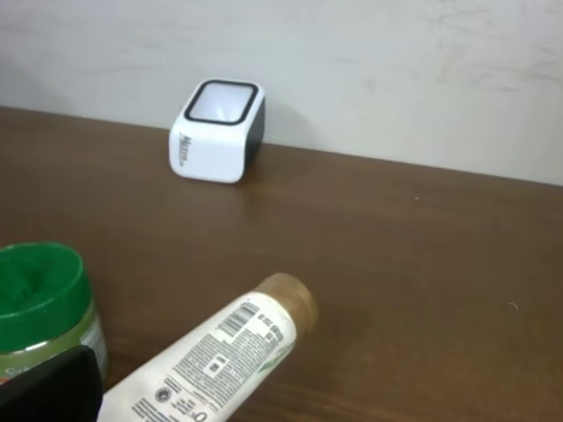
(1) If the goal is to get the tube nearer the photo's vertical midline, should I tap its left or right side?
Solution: left
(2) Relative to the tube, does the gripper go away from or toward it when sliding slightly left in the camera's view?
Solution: toward
